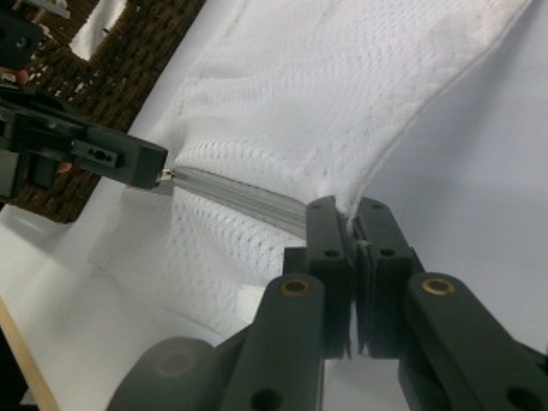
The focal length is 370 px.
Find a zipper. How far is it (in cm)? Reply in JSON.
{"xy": [240, 196], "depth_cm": 19.0}
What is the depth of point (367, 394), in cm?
13.2
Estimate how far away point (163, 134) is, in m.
0.325
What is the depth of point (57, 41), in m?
0.333
